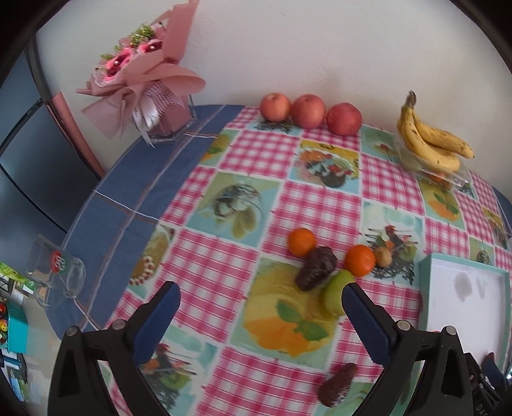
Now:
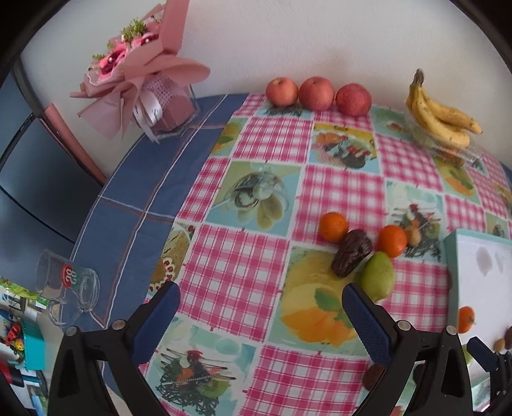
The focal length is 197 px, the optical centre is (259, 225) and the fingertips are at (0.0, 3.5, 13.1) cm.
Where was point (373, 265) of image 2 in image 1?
[335, 283]
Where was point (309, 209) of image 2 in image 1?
[282, 223]
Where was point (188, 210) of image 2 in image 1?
[171, 213]
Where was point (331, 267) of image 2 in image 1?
[295, 280]
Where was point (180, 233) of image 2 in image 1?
[162, 235]
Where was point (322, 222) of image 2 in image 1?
[290, 237]
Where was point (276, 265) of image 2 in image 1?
[244, 273]
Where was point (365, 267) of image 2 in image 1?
[328, 284]
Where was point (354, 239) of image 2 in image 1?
[318, 256]
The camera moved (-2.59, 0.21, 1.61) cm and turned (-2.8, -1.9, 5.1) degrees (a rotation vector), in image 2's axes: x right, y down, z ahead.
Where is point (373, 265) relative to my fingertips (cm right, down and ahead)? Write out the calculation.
In image 1: (335, 283)
Lens distortion: too large to triangulate
Depth by eye ~ 17.5 cm
Right of the camera ~ 11.7 cm
Down from the camera ~ 4.2 cm
Offset = (right, down, depth) - fingertips = (11.7, 4.2, 17.5) - (0.0, 3.5, 13.1) = (11.7, 0.7, 4.4) cm
Between the fingers? no
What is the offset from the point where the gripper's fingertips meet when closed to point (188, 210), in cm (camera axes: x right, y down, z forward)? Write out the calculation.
In image 1: (171, 213)
Lens distortion: too large to triangulate
Depth by eye ~ 28.2 cm
Right of the camera ~ -10.7 cm
Down from the camera ~ -2.3 cm
Offset = (right, down, depth) - fingertips = (-10.7, -2.3, 28.2) - (0.0, 3.5, 13.1) = (-10.7, -5.8, 15.1) cm
Between the fingers? no
